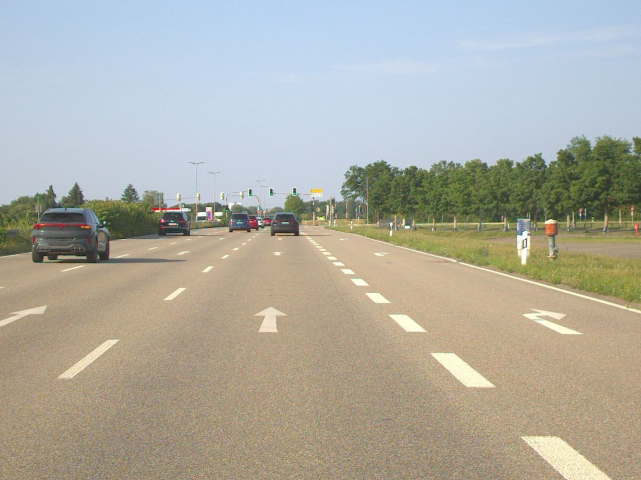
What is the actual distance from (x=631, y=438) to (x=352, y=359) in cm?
555

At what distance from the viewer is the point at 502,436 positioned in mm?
10266

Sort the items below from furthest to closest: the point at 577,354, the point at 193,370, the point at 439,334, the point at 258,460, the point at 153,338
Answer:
the point at 439,334, the point at 153,338, the point at 577,354, the point at 193,370, the point at 258,460

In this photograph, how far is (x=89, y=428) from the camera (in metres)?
10.5

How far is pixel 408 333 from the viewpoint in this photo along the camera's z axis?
61.0ft

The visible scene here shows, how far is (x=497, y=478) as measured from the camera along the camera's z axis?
868 cm

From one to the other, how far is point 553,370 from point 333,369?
2.12 meters

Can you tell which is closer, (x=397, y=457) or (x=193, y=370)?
(x=397, y=457)

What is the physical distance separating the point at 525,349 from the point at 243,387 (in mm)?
4739

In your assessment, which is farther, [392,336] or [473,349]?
[392,336]

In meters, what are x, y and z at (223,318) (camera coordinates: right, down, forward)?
(-1.35, 1.08, 20.90)

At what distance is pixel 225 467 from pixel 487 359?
22.6 feet

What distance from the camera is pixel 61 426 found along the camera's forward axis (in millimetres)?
10376

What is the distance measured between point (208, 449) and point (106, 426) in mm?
1253

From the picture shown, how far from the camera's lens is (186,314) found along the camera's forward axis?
21574mm

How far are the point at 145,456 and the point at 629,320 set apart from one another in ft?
42.6

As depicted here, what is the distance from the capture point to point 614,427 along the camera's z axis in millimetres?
10693

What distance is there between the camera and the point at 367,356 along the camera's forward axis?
15.7 metres

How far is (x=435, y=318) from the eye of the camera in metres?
21.2

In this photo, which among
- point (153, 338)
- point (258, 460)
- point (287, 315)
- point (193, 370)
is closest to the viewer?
point (258, 460)

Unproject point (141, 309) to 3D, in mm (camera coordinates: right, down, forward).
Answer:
(-2691, 1041, 22564)

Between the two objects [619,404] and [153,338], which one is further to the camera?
[153,338]

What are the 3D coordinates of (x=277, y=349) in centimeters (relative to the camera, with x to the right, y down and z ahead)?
(-47, 119, 1652)
